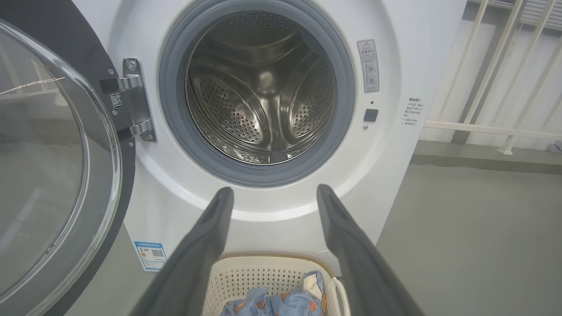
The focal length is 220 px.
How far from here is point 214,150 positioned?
0.444 m

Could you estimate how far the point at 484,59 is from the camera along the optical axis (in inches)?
43.35

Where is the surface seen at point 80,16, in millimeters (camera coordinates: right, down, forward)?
(-237, -181, 236)

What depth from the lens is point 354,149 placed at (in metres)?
0.412

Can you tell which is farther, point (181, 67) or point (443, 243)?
point (443, 243)

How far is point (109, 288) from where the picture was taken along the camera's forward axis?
1.736ft

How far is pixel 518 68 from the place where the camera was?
1.029 meters

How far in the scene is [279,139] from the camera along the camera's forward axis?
0.739 meters

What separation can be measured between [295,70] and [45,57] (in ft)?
1.794

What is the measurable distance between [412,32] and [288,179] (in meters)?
0.314

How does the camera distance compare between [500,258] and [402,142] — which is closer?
[402,142]

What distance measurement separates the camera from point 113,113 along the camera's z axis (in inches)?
12.18

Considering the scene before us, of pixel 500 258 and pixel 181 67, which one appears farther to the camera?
pixel 500 258

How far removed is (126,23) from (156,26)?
4.0 cm

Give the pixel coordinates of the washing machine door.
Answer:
(57,176)

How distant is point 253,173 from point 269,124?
31.3 centimetres

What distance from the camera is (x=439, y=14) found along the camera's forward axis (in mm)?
292

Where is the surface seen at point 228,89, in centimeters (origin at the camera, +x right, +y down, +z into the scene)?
(-16.3, -24.7, 66.5)
